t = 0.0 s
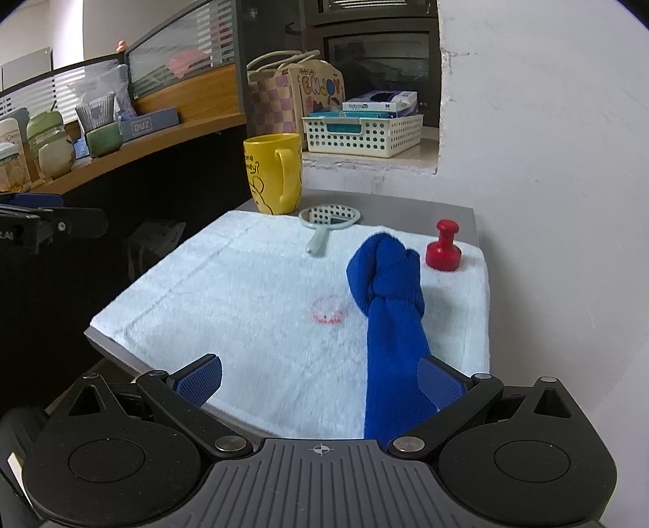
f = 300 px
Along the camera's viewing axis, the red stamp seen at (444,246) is 311 millimeters out.
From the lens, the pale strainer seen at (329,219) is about 427 millimeters away.
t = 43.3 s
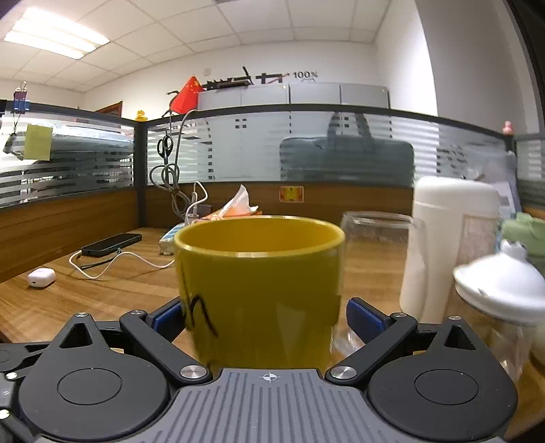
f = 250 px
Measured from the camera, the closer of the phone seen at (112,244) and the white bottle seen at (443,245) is the white bottle.
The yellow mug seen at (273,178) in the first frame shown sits 418 millimeters from the camera.
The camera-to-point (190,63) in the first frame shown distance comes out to 570 millimeters.
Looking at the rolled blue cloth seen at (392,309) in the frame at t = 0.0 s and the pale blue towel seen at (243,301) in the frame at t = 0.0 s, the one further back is the pale blue towel.
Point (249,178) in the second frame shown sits 720 millimeters from the camera.
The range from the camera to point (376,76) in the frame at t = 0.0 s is 1159 millimeters.
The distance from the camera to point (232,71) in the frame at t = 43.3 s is 2376 millimeters.
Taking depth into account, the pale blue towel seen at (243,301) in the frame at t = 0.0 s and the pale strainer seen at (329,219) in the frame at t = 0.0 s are 190 millimeters apart.
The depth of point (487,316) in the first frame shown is 258 millimeters.
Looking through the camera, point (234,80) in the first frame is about 540 millimeters away.
